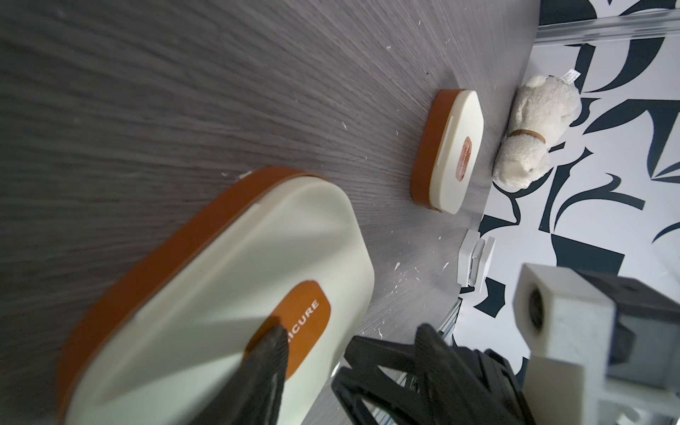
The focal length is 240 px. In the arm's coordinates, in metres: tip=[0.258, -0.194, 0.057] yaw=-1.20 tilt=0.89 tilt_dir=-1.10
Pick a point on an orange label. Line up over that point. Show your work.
Orange label: pixel (301, 313)
Going straight down, the gripper lands at: (318, 319)
Gap right in the picture: about -0.009 m
Gap up in the picture: about 0.011 m
Picture right, in the arm's axes = (cos(yaw), sin(yaw)) = (cos(-1.20), sin(-1.20)) = (0.362, -0.932)
Picture up, in the arm's axes = (-sin(yaw), cos(yaw)) = (0.932, 0.362)
Move = gap right * picture right + gap up * picture up = -0.009 * (0.362, -0.932) + 0.011 * (0.932, 0.362) = (0.007, 0.012) m
New position = tip + move = (0.258, -0.194) + (0.007, 0.012) = (0.265, -0.182) m
Distance to move = sqrt(0.007^2 + 0.012^2) = 0.014 m
Lined up already (within 0.02 m)? 0.014 < 0.02, so yes
